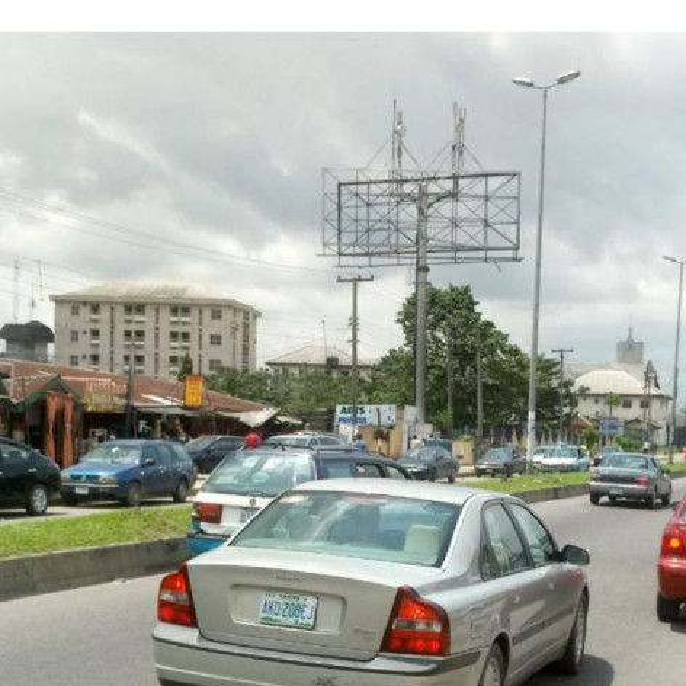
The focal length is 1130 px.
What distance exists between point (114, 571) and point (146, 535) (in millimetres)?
1277

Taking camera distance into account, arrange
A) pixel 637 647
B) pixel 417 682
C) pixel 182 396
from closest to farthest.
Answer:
pixel 417 682 < pixel 637 647 < pixel 182 396

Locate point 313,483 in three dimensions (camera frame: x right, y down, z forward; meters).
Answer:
(-0.19, 0.87, 7.00)

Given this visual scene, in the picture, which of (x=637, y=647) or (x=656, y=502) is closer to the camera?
(x=637, y=647)

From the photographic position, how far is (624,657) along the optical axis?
9064 millimetres

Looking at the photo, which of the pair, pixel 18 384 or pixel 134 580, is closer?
pixel 134 580

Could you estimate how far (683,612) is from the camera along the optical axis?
1156cm

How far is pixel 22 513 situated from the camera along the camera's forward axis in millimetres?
21572

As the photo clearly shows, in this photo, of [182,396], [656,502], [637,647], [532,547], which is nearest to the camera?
[532,547]

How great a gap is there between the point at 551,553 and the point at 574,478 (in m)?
32.5

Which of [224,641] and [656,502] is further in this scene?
[656,502]

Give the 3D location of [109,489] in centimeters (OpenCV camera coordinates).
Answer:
(-479, 301, 2341)

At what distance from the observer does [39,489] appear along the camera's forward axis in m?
21.3

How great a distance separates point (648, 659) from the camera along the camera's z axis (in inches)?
357

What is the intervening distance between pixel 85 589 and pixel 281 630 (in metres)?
6.82

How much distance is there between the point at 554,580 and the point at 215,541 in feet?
17.3

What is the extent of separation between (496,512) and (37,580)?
6329mm

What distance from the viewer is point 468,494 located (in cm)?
662

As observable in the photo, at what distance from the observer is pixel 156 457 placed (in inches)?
978

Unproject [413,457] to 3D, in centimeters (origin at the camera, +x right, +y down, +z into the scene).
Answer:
(256, 415, 4099)

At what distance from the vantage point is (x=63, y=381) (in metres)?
38.8

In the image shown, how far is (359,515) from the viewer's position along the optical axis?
6.37m

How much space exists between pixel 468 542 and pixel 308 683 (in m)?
1.24
